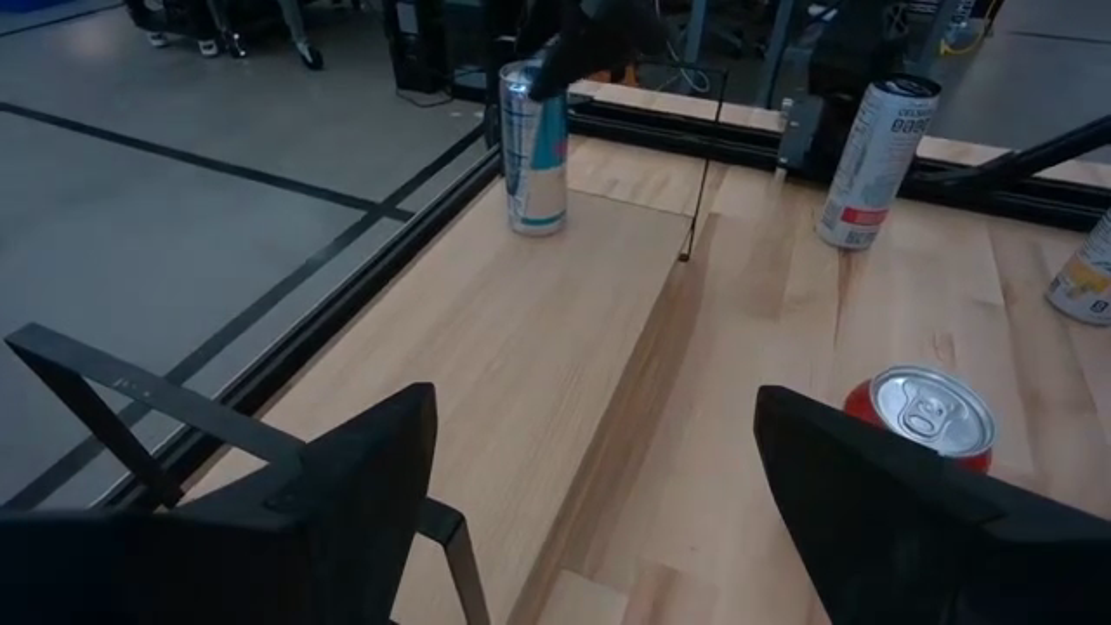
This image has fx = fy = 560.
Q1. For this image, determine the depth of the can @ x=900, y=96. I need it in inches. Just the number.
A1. 18.3

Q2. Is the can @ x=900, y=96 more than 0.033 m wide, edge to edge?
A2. yes

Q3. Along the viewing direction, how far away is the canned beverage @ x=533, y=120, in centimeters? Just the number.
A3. 43.1

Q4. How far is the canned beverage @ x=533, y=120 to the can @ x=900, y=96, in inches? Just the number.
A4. 12.1

